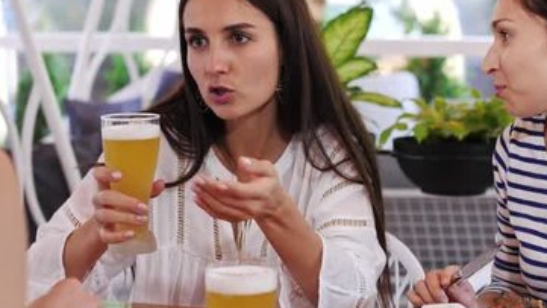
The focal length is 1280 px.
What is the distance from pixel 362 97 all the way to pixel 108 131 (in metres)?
1.94

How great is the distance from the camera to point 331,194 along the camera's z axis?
2.27 metres

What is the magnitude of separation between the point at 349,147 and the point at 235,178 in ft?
0.72

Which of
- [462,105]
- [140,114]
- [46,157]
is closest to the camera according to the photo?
[140,114]

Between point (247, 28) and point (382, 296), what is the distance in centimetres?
56

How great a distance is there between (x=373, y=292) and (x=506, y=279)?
364 millimetres

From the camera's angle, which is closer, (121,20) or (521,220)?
(521,220)

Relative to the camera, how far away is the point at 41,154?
17.3ft

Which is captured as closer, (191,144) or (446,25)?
(191,144)

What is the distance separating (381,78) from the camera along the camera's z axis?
5246 millimetres

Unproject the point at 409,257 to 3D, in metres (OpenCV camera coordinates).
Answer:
(0.26, 0.20, 2.48)

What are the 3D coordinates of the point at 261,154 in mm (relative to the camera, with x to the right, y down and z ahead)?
(-23, 0, 2437)

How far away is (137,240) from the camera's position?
6.63 feet

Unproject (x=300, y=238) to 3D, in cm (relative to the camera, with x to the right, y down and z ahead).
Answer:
(4, 14, 205)

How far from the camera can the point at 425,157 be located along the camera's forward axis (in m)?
3.65

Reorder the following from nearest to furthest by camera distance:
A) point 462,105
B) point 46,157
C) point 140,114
point 140,114
point 462,105
point 46,157

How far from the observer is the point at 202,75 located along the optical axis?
2291mm

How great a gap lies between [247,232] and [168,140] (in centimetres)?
26

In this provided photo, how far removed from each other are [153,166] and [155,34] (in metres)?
4.46

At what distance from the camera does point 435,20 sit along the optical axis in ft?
17.6

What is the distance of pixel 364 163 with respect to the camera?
233 cm

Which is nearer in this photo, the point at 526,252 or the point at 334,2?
the point at 526,252

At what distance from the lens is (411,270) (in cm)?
246
